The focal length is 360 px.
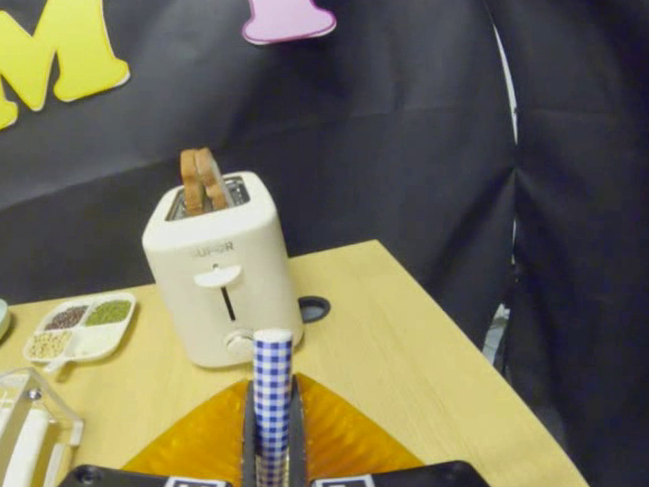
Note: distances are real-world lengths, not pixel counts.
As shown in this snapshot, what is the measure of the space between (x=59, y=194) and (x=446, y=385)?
659 millimetres

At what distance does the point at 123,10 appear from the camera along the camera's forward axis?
419 millimetres

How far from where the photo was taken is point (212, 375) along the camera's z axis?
13.17 inches

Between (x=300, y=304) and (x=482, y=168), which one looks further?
(x=482, y=168)

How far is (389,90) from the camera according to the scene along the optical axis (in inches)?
22.96

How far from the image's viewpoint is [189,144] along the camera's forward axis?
54.1cm

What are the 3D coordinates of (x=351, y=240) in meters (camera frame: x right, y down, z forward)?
(0.050, -0.006, 0.669)

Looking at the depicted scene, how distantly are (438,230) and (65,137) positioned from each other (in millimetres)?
724

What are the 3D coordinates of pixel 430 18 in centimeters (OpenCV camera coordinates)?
(22.3, -48.3, 53.4)

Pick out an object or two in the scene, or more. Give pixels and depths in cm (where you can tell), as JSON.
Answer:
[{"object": "spoon", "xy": [272, 387]}, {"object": "white toaster", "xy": [219, 275], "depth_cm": 28.3}, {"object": "pale wooden worktop", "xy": [398, 354], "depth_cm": 34.5}, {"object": "amber plate", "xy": [206, 441]}]

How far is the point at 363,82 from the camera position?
0.570 meters

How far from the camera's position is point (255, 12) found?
47.9 centimetres

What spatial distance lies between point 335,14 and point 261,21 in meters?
0.133

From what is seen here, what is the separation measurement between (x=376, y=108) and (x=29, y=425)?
71.6 centimetres

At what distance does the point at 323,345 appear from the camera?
372 millimetres

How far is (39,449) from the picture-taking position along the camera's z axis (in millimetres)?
194

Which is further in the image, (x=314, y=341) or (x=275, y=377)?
(x=314, y=341)

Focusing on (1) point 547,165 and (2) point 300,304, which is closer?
(2) point 300,304
